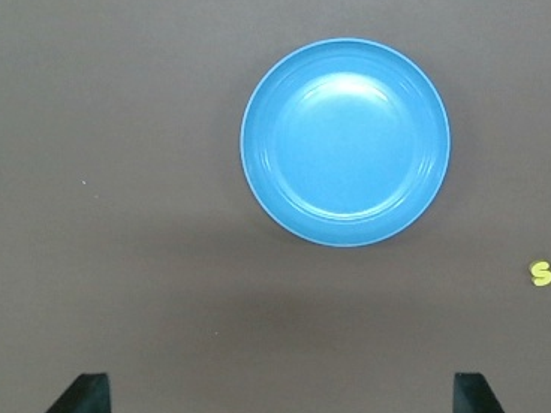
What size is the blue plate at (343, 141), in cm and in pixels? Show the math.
Physical size ≈ 19.6 cm
Opposite edges: (241, 142), (449, 142)
Size in pixels = 449 - 241 = 208 px
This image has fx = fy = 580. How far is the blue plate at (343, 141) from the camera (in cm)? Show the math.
Depth = focal length · physical size / size in pixels = 580 · 19.6 / 208 = 54.7 cm
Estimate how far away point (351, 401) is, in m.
0.60
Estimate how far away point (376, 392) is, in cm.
60.0
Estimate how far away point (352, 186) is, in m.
0.57
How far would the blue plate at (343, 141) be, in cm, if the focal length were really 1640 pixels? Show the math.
Depth = focal length · physical size / size in pixels = 1640 · 19.6 / 208 = 154.5 cm
